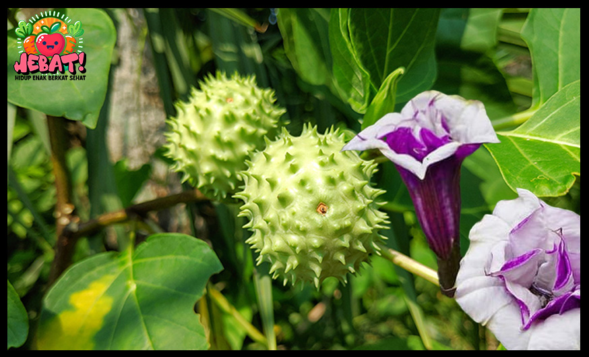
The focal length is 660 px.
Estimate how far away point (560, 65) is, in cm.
25.9
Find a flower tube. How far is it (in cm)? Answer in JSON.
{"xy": [432, 163], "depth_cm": 20.7}
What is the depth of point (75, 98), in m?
0.22
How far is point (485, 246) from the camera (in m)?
0.19
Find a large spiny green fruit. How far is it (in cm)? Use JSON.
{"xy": [311, 206], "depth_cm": 20.0}
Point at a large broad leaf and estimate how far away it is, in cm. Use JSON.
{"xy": [131, 298], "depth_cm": 23.7}
